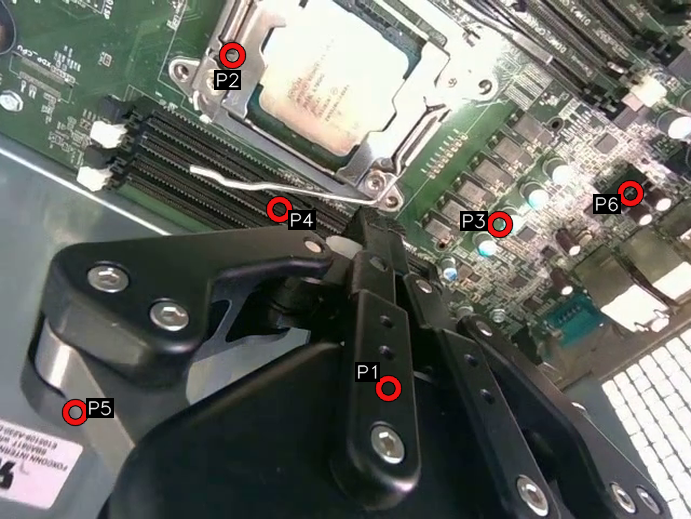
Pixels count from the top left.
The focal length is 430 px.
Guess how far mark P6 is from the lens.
0.163 meters.

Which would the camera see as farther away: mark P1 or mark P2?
Mark P2.

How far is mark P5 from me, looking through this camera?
0.070 meters.

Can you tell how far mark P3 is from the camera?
0.185 meters.

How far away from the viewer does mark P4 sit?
0.183 meters.

